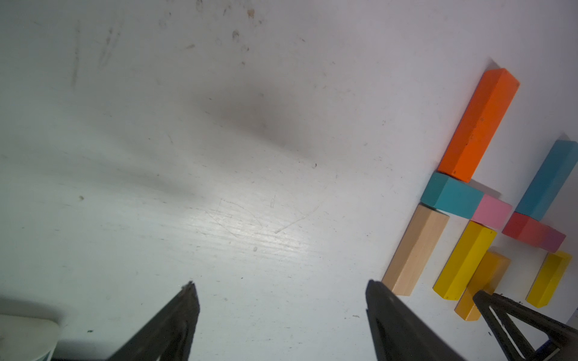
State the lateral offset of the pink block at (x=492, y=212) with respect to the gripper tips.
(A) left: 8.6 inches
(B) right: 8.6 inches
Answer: (B) right: 8.6 inches
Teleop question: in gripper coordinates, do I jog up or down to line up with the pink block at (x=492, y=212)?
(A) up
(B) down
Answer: (B) down
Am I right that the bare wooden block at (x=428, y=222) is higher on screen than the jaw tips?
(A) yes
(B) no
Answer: (A) yes
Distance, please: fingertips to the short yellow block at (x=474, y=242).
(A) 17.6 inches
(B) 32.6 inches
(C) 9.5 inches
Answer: (C) 9.5 inches
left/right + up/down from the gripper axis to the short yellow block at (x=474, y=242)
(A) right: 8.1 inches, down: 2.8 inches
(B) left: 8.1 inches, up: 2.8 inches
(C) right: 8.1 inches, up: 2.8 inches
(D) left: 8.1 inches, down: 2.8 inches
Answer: (A) right: 8.1 inches, down: 2.8 inches
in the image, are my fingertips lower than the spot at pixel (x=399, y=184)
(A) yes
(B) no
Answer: (A) yes
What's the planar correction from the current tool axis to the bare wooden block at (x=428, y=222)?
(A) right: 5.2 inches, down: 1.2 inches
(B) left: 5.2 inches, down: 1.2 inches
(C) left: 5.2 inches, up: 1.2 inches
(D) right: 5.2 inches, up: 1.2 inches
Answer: (A) right: 5.2 inches, down: 1.2 inches
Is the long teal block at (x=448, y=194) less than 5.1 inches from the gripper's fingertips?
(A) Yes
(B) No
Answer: (B) No
